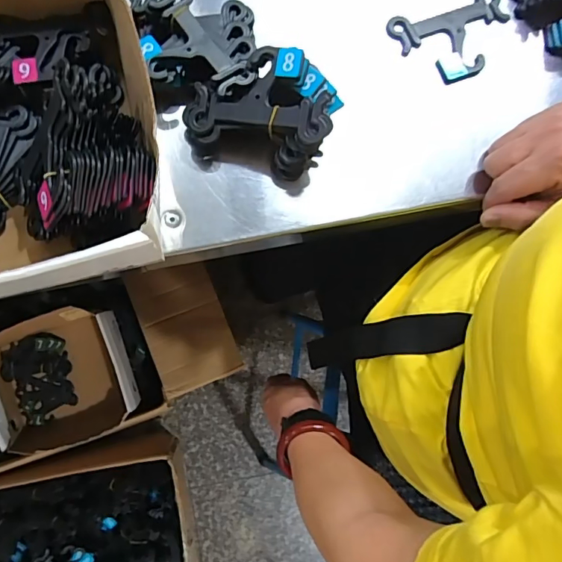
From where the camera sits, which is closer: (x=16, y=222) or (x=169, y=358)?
(x=16, y=222)

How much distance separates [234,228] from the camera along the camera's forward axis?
36.7 cm

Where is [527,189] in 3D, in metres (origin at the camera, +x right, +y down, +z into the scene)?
(0.174, -0.067, 0.376)

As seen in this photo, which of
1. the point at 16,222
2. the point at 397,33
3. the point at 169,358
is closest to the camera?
the point at 16,222

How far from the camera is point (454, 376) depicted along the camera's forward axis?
1.244 feet

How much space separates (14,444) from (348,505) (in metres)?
0.65

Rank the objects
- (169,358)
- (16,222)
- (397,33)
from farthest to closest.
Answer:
1. (169,358)
2. (397,33)
3. (16,222)

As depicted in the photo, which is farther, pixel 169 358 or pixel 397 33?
pixel 169 358

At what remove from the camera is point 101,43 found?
352 millimetres

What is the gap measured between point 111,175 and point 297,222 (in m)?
0.15

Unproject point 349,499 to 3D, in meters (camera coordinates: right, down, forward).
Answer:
(0.041, 0.147, 0.317)

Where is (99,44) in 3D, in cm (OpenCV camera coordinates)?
(-14.8, -18.8, 35.1)

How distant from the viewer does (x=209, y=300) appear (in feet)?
2.77

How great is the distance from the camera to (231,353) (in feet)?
2.76

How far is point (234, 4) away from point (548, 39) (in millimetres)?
271

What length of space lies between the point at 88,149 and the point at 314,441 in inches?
12.54

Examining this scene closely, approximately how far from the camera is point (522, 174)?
37.3 centimetres

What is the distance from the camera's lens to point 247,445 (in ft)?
3.32

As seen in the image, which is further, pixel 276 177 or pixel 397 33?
pixel 397 33

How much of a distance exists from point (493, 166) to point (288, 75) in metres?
0.17

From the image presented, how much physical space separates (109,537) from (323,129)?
828 millimetres

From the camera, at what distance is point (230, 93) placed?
1.190ft

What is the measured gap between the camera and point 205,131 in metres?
0.35
